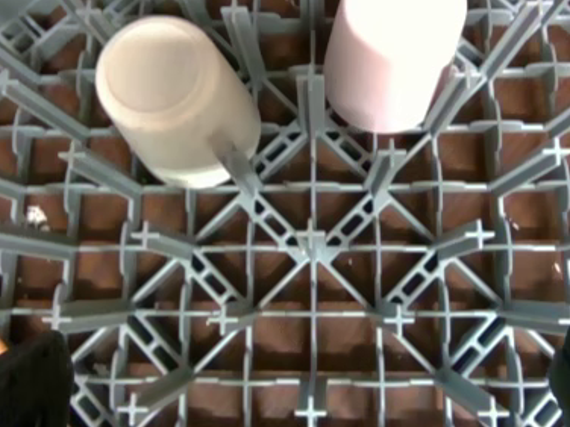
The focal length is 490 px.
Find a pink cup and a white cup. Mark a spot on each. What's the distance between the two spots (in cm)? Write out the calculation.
Pink cup: pixel (397, 26), depth ≈ 22.0 cm
White cup: pixel (173, 94), depth ≈ 21.8 cm
Difference across the image ≈ 10.5 cm
Depth difference = 22.0 - 21.8 = 0.2 cm
Distance = sqrt(difference across the image^2 + depth difference^2) = sqrt(10.5^2 + 0.2^2) = 10.5 cm
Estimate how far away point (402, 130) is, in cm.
29.5
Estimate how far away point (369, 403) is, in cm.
28.6
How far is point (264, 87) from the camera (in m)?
0.32
